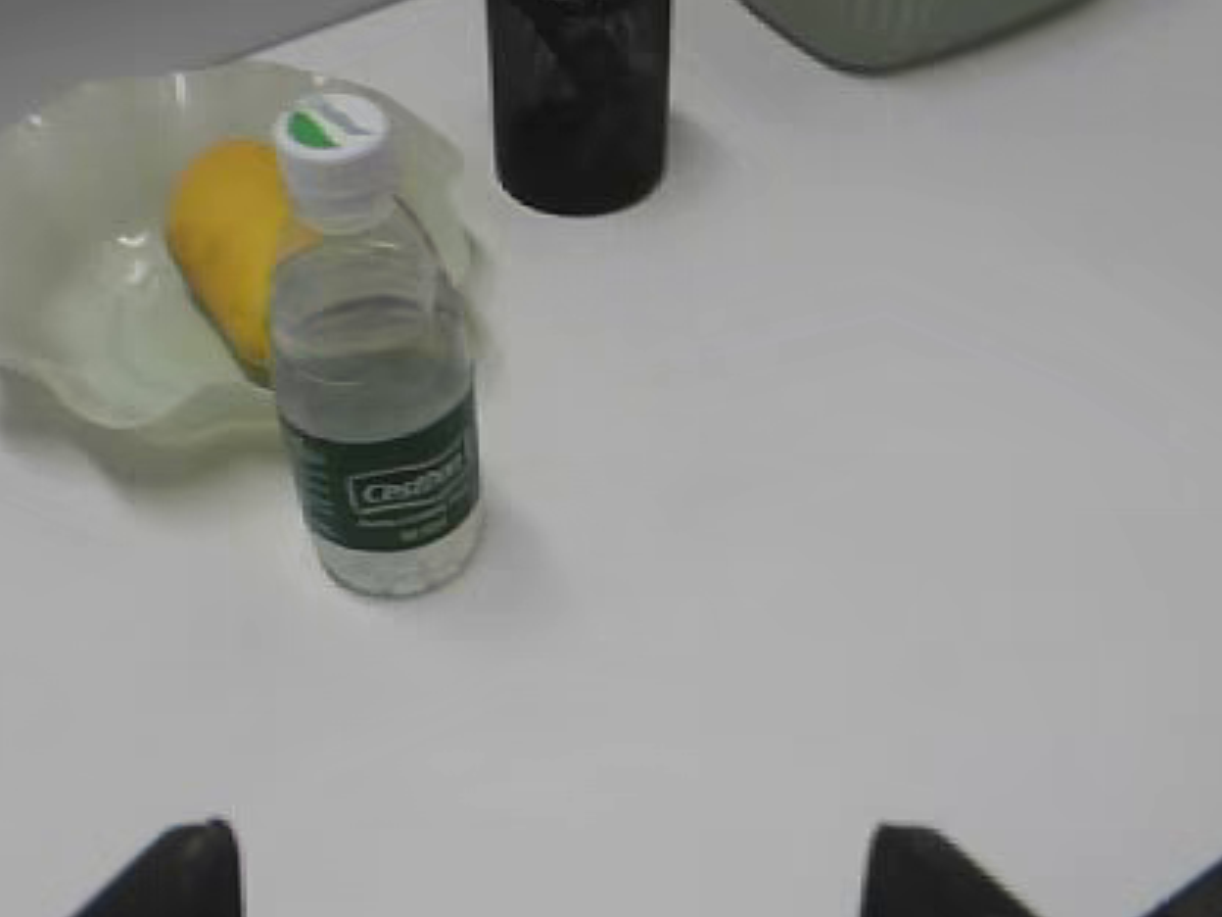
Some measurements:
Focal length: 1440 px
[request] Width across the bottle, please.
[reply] I'd say 0.06 meters.
